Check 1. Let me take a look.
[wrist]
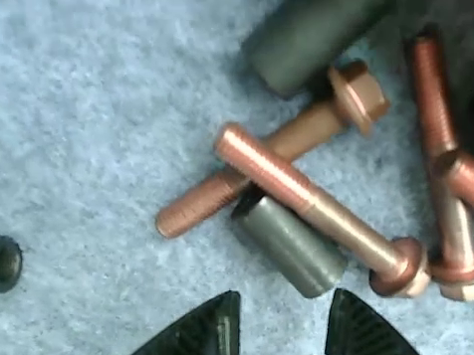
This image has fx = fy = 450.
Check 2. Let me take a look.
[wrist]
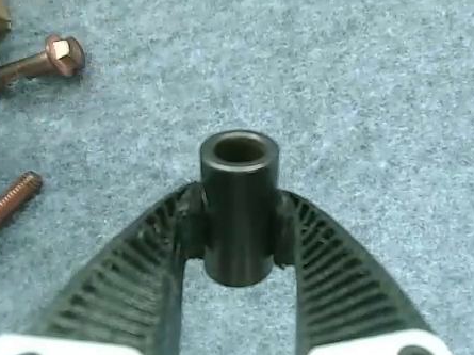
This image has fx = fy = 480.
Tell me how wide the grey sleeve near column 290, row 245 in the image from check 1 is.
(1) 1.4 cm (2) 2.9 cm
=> 1
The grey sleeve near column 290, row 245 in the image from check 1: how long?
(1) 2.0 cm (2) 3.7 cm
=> 2
